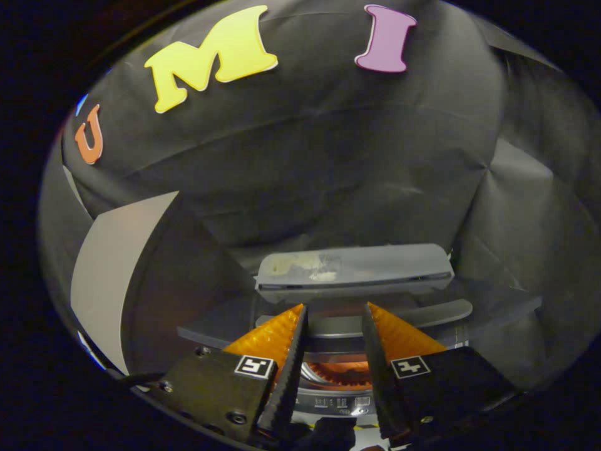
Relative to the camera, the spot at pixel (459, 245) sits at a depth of 594 millimetres.
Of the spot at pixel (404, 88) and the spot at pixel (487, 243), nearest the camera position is the spot at pixel (404, 88).
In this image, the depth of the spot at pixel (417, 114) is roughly 412 millimetres.
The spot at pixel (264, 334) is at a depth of 105 millimetres.
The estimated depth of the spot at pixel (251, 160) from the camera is 568 millimetres.
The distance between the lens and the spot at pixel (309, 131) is 501 millimetres.
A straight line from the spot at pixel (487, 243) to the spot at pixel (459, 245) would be 159 millimetres long.
